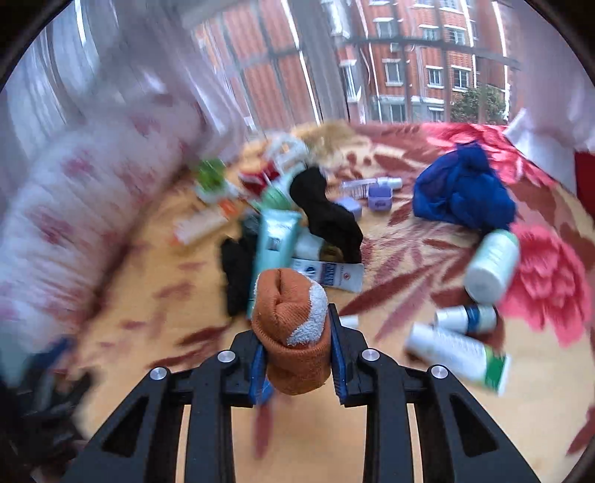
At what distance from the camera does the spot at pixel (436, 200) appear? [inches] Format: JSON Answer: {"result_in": 9.2}
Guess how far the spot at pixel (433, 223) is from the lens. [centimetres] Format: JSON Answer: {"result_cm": 24.4}
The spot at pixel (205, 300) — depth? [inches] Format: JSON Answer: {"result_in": 9.7}
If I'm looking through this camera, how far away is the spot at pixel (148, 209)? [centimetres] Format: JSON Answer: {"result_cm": 41.7}
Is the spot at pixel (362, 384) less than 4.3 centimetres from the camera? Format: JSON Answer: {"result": false}
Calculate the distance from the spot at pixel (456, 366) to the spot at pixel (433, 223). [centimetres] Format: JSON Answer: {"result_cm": 17.2}
